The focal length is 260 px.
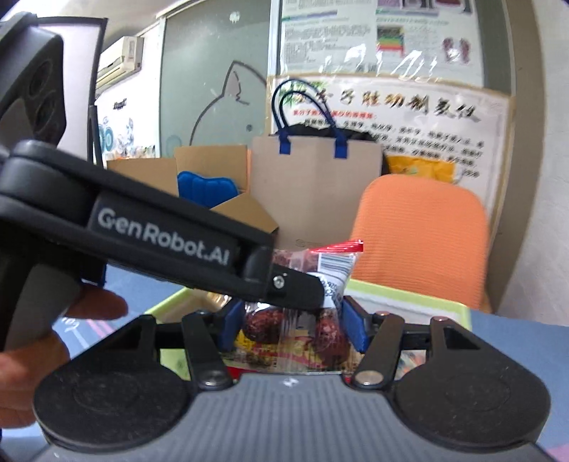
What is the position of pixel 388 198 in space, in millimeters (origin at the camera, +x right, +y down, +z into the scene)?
(234, -97, 624)

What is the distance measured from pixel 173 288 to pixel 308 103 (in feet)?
2.84

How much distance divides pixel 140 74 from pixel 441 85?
1.84m

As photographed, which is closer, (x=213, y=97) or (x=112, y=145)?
(x=213, y=97)

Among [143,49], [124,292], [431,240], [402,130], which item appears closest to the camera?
[124,292]

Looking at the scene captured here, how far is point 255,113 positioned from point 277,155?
45.4 centimetres

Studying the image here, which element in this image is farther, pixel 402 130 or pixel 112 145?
pixel 112 145

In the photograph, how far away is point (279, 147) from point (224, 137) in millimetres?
573

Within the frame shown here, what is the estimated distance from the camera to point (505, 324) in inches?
11.95

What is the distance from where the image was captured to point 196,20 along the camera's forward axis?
1047 mm

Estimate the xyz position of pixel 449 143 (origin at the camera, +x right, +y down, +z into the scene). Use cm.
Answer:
(54.3, -33.1, 76.7)

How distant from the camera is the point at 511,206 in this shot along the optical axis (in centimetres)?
72.5

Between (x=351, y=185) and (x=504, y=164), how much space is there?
0.59 m

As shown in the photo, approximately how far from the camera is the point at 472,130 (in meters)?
0.71

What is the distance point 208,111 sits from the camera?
123.3 cm

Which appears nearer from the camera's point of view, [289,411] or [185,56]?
[289,411]

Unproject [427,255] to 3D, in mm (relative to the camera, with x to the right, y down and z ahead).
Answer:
(328, 44, 590)

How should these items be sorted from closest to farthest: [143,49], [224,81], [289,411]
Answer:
[289,411] → [224,81] → [143,49]

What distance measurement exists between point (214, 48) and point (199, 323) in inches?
57.93

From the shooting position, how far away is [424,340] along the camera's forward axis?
83mm

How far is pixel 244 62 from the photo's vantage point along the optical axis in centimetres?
104.0

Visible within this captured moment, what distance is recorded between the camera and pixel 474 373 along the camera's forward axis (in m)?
0.05

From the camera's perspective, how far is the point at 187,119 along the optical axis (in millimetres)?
1314
